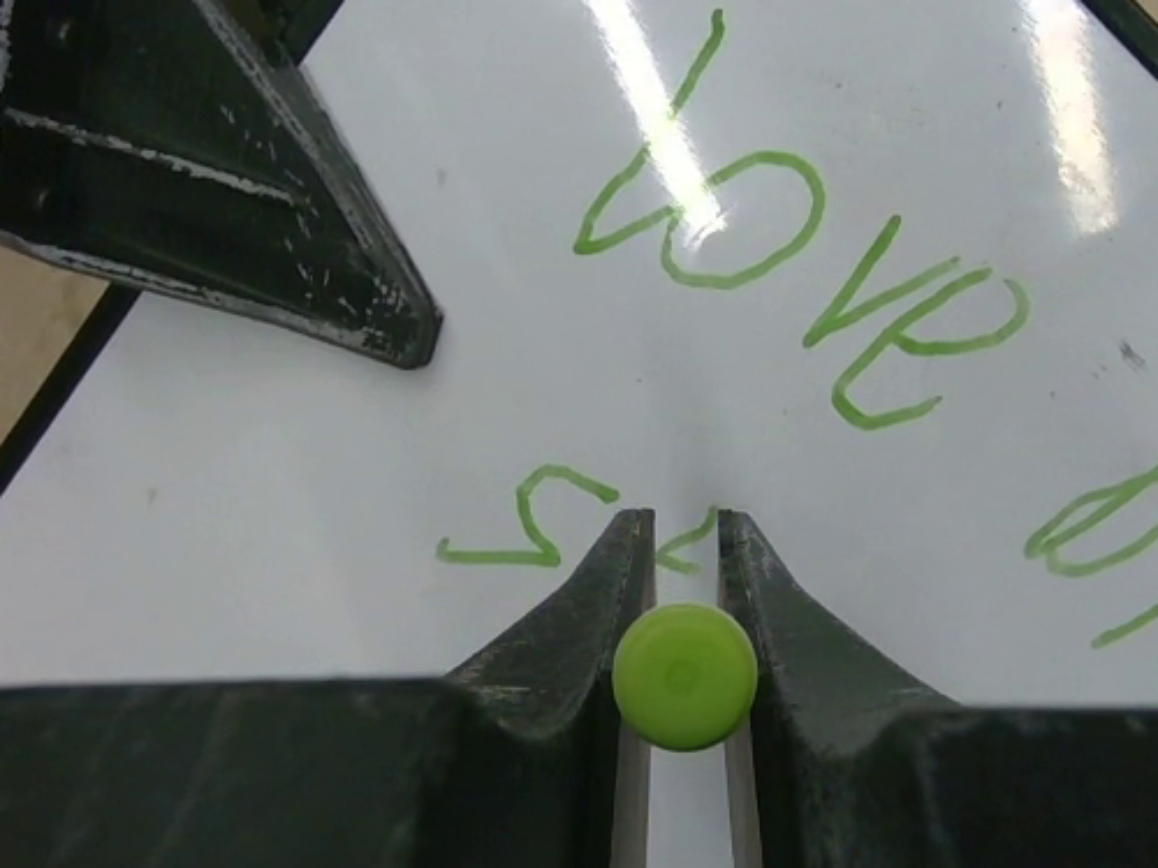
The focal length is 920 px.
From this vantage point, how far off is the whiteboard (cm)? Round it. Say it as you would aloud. Seventeen centimetres.
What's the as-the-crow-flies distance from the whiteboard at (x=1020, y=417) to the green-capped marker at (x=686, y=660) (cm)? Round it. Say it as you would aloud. Eleven centimetres.
